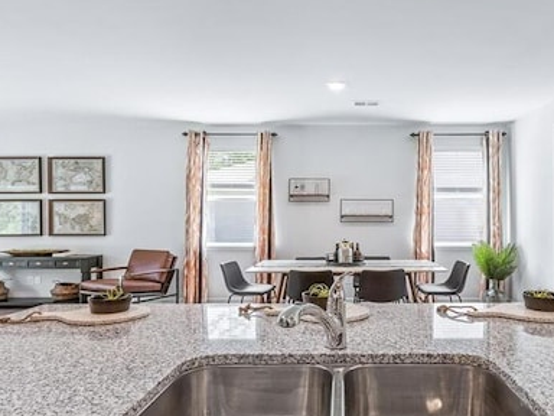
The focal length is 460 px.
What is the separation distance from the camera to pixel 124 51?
375 centimetres

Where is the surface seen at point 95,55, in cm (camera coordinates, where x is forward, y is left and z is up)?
(388, 139, 120)

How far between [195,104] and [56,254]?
9.50ft

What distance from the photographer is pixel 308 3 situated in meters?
2.76

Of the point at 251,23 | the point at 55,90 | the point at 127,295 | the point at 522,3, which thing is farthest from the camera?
the point at 55,90

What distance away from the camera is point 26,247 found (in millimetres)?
6985

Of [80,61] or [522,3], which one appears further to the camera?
[80,61]

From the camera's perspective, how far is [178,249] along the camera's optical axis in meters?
6.63

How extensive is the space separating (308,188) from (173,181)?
1.86 m

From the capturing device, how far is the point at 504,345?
1257 millimetres

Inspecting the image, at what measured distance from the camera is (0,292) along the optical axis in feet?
21.8

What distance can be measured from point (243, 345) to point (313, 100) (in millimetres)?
3999

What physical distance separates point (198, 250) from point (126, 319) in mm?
4702

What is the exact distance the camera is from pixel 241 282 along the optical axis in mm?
5240

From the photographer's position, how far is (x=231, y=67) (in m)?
4.04

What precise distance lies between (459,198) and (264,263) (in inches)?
115

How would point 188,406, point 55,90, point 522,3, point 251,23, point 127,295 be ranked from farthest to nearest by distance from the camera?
1. point 55,90
2. point 251,23
3. point 522,3
4. point 127,295
5. point 188,406

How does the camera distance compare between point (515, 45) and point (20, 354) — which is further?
point (515, 45)

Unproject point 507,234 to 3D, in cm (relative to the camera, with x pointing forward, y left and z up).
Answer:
(596, -317, -37)

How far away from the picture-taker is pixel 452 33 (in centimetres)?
307

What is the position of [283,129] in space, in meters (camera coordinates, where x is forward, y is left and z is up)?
(6.45, -0.12, 1.09)

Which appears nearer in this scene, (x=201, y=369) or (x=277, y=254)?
(x=201, y=369)

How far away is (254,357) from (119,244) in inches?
230
